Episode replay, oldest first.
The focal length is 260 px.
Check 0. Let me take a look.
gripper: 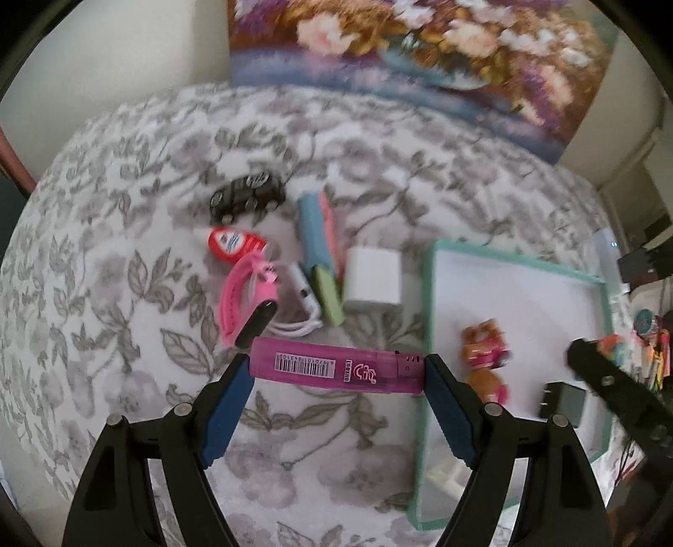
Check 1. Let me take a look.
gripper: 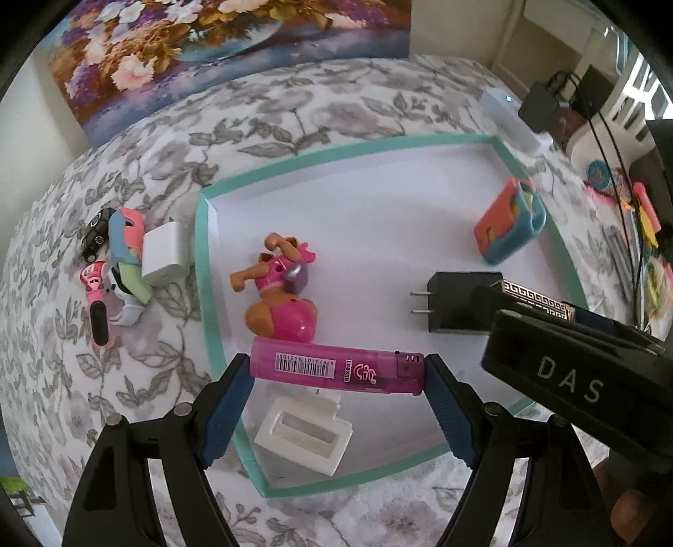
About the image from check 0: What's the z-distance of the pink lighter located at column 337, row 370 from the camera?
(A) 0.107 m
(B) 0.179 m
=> (A) 0.107 m
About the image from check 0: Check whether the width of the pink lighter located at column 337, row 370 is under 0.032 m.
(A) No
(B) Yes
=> (B) Yes
